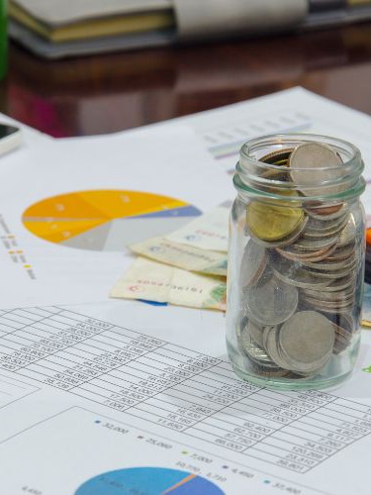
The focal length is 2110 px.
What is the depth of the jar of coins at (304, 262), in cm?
79.2
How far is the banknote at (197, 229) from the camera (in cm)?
92.1
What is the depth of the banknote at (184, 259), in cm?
90.0
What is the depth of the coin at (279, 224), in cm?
78.8
